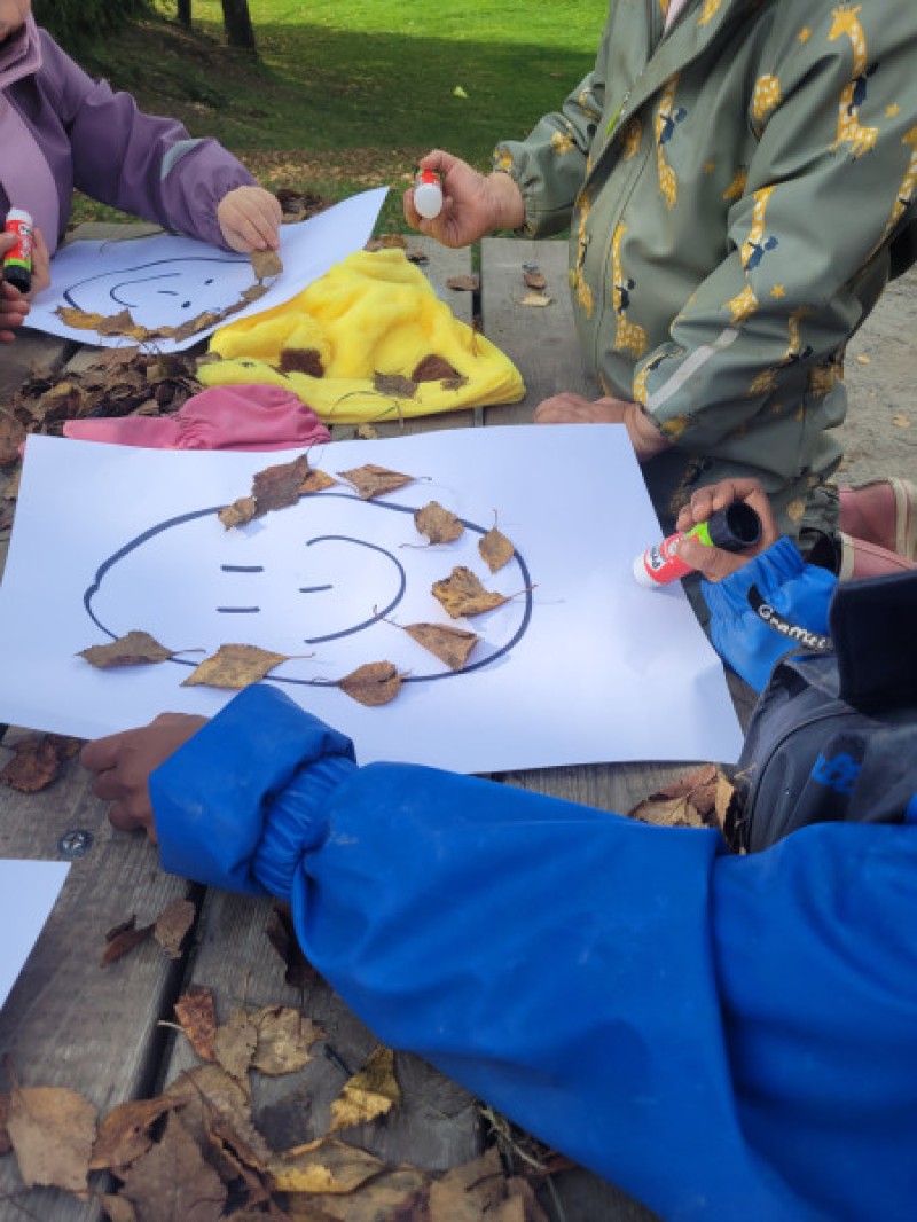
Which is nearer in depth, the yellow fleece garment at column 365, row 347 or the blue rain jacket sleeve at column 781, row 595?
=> The blue rain jacket sleeve.
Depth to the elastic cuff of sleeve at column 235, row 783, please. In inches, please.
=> 34.1 inches.
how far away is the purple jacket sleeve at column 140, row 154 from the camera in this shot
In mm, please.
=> 1598 millimetres.
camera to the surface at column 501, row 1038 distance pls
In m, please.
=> 0.792 metres.
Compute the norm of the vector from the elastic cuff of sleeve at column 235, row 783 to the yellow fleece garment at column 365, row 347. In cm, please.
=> 54.0 centimetres.
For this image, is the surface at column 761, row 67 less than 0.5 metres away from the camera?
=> No.
